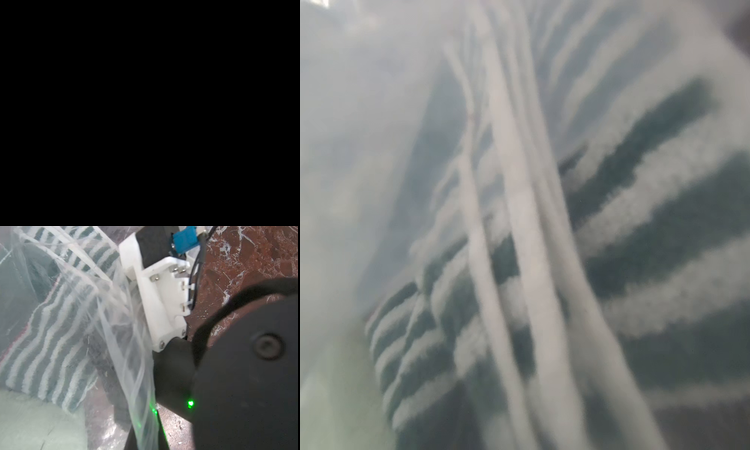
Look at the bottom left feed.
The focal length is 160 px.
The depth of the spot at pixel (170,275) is 13 centimetres.
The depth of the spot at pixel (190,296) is 13 centimetres.
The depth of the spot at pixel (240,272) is 30 centimetres.
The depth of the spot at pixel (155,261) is 12 centimetres.
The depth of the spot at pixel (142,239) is 12 centimetres.
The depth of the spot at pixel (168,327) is 14 centimetres.
